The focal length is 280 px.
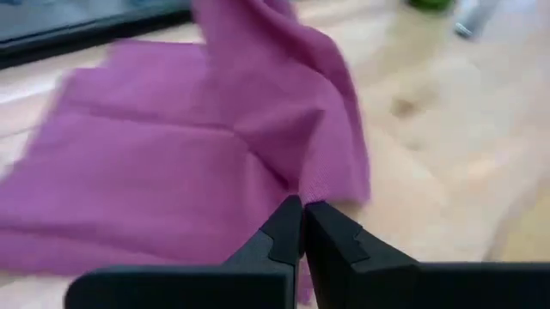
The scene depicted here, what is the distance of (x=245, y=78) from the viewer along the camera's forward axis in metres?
0.212

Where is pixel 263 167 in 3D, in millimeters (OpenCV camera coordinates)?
(-10, 7, 204)

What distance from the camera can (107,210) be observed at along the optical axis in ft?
0.634

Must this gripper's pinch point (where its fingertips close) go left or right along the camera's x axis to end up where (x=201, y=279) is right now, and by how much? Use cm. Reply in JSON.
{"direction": "left", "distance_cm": 1.9}

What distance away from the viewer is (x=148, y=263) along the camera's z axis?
17.8 centimetres

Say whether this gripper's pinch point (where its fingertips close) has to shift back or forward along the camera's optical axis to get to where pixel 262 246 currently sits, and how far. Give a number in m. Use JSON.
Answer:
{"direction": "back", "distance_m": 0.046}

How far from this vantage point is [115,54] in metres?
0.288

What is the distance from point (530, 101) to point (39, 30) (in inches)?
19.89

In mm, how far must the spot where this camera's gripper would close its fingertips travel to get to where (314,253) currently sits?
27

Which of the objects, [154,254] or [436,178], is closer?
[154,254]

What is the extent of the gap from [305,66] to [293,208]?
0.136 metres

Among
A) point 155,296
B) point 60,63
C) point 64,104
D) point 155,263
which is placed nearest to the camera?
point 155,296

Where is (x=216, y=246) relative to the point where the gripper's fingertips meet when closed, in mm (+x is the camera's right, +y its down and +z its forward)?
(-50, 40, 74)

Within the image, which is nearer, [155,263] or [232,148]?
[155,263]

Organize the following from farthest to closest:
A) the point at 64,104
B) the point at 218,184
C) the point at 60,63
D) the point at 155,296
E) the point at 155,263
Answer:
the point at 60,63, the point at 64,104, the point at 218,184, the point at 155,263, the point at 155,296

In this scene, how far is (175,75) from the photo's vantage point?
26.9 cm

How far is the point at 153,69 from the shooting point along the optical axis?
274 millimetres

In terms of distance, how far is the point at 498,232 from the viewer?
0.653 ft

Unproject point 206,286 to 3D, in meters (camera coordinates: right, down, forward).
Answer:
(-0.009, 0.016, 0.034)

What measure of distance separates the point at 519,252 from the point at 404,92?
16.1 centimetres

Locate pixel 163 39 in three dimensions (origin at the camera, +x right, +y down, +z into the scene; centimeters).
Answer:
(-12.6, -13.2, 30.7)

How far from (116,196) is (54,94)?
138 mm

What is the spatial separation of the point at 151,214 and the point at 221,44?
0.140 m

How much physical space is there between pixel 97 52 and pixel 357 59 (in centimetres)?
27.7

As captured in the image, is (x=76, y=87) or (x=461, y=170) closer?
(x=461, y=170)

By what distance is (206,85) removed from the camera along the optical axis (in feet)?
0.851

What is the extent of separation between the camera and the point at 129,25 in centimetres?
30.7
